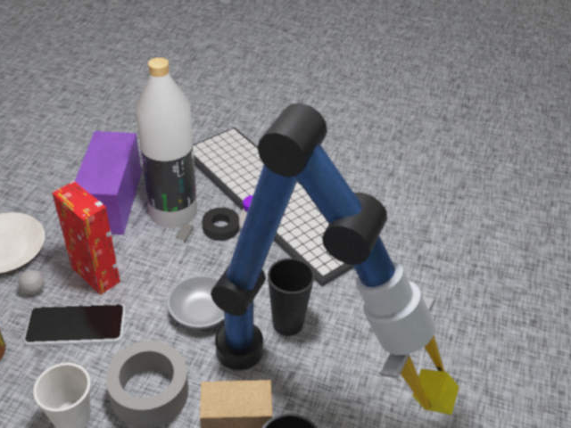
Tell me the distance from the camera to the phone @ (75, 325). (in centimeters) Round it. 104 cm
Estimate the distance from the camera to the cube @ (438, 390). (in centimeters) Round it. 86 cm
Looking at this photo, what's the depth of the spot at (463, 390) in centimeters? Round it. 100 cm
The box @ (86, 236) — depth in centimeters? Round it. 100 cm
Can you tell if the spot at (177, 119) is closer to the camera than the spot at (244, 10)? yes
distance camera the spot at (292, 226)
(in centimeters) Round it. 121 cm
how far is the phone @ (75, 325) from the cube @ (438, 390) in real life
(in centimeters) Round it. 55 cm
